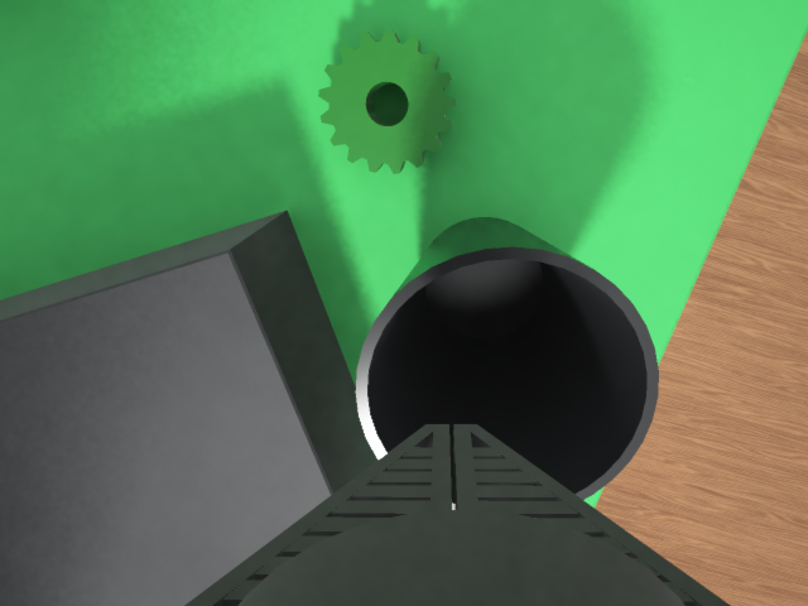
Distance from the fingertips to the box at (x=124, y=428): 13 cm.
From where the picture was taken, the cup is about 24 cm away.
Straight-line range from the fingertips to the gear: 13 cm.
